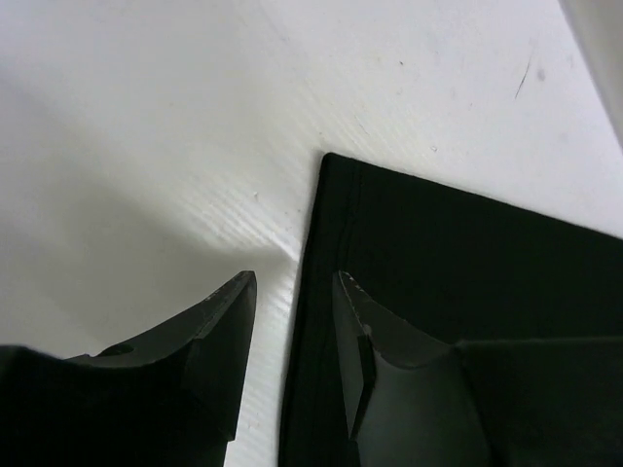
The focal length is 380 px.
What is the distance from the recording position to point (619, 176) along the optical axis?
31.1 cm

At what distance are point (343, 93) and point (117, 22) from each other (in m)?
0.094

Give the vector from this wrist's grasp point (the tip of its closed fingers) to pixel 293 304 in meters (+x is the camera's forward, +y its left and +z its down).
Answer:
(0.024, 0.000, 0.013)

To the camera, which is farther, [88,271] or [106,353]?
[88,271]

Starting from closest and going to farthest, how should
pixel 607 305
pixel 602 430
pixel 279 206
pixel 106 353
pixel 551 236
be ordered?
pixel 602 430 < pixel 106 353 < pixel 279 206 < pixel 551 236 < pixel 607 305

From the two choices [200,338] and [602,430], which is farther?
[200,338]

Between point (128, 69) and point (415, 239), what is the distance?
15.2cm

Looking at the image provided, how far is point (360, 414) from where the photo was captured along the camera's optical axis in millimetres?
78

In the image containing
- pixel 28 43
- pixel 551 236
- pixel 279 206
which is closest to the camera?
pixel 28 43

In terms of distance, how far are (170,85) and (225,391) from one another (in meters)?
0.109

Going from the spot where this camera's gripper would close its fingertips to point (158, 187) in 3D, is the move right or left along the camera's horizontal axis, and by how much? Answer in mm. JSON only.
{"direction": "left", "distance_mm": 49}

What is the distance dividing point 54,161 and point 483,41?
8.91 inches

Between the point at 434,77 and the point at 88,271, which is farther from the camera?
the point at 434,77

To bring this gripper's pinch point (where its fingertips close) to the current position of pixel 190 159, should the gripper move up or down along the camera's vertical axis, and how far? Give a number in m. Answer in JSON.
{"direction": "up", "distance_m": 0.047}

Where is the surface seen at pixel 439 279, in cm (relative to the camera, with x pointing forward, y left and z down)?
(21.3, -7.6, 2.3)

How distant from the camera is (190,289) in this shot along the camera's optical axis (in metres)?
0.150

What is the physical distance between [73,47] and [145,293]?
8.7 centimetres

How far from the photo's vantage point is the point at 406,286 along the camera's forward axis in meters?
0.202

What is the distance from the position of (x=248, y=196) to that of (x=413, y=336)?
0.097 meters

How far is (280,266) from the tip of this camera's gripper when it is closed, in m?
0.020

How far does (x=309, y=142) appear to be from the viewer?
0.554ft

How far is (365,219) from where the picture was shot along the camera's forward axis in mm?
186

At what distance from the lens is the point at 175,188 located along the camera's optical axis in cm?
14.3

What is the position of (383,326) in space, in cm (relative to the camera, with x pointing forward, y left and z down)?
(8.8, -1.8, 2.0)

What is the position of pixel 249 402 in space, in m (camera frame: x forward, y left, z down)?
(0.167, 0.024, 0.072)

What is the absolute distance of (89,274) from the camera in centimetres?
13.2

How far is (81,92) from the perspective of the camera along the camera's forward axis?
12.6 cm
